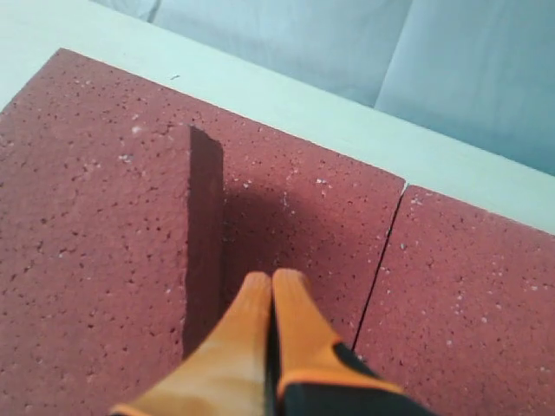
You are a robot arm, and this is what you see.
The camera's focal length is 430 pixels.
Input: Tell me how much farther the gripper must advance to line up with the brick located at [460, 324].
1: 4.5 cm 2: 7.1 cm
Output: 2
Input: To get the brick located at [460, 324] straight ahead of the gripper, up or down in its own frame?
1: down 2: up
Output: 1
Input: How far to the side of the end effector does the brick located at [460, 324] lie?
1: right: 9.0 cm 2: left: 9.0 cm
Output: 1
